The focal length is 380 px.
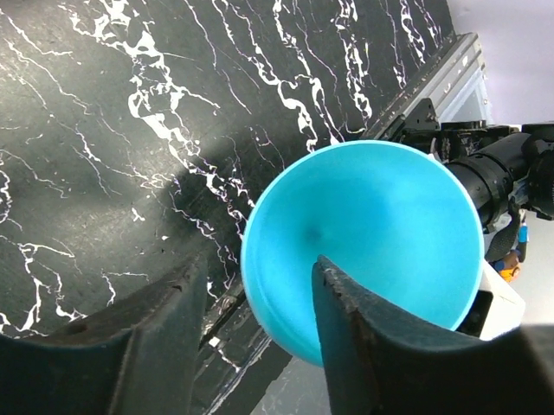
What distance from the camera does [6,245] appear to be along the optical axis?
274mm

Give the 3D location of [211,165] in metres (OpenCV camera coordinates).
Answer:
(-0.067, -0.043, 0.379)

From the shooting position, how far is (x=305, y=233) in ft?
0.54

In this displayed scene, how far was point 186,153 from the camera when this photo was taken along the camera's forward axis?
361 millimetres

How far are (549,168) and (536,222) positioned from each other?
9.571ft

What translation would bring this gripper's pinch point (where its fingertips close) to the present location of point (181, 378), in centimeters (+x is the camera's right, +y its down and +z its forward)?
(-1.6, 2.4, -5.5)

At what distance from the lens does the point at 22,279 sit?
0.28 meters

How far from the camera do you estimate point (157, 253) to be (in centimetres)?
35.3

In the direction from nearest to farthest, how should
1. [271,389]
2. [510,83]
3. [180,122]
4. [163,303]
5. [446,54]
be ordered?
[163,303]
[180,122]
[271,389]
[446,54]
[510,83]

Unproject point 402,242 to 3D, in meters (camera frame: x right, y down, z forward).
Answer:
(0.053, 0.015, 0.161)

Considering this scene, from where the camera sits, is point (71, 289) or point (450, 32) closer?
point (71, 289)

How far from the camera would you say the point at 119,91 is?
0.31 metres

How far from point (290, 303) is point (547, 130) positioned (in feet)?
1.01

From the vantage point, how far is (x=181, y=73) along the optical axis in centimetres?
34.8

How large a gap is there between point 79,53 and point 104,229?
14.5 cm

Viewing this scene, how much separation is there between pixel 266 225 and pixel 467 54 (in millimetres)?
697

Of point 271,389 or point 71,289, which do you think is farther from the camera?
point 271,389

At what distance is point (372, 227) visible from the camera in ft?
0.55

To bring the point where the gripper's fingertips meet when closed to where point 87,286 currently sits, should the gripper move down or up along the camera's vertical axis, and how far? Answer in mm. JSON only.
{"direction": "down", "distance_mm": 49}

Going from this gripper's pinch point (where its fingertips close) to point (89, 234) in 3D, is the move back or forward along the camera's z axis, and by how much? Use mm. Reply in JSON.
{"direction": "forward", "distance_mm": 163}

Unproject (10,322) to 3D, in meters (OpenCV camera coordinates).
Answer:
(-0.209, 0.090, 0.281)

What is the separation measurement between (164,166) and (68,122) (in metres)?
0.09

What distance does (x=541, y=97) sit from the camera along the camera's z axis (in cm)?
68.8

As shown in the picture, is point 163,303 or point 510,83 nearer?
point 163,303

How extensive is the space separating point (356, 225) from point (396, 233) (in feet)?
0.06

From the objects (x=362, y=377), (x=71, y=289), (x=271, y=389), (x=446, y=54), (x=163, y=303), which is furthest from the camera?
(x=446, y=54)

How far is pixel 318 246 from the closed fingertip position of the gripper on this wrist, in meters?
0.03
